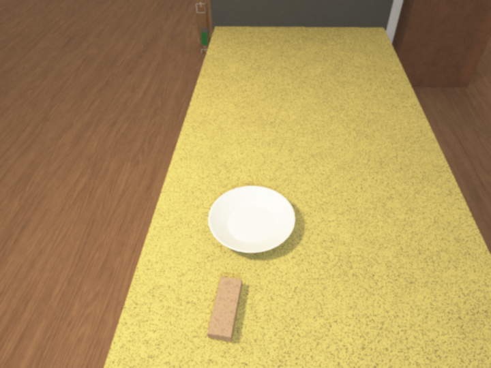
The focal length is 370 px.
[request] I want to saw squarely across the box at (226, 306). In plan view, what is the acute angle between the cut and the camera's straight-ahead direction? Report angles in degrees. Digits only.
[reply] 81
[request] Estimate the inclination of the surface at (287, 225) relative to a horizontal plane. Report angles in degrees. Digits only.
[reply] 34
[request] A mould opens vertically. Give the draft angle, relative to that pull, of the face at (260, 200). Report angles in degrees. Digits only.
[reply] 61
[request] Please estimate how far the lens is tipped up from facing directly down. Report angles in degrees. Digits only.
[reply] 45
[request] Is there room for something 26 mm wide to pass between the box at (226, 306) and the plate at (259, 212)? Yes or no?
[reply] yes
